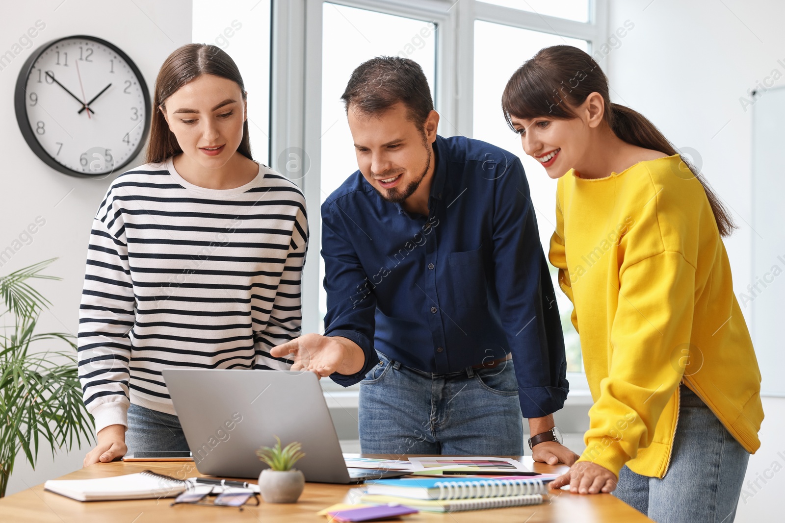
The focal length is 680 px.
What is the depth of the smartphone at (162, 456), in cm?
134.5
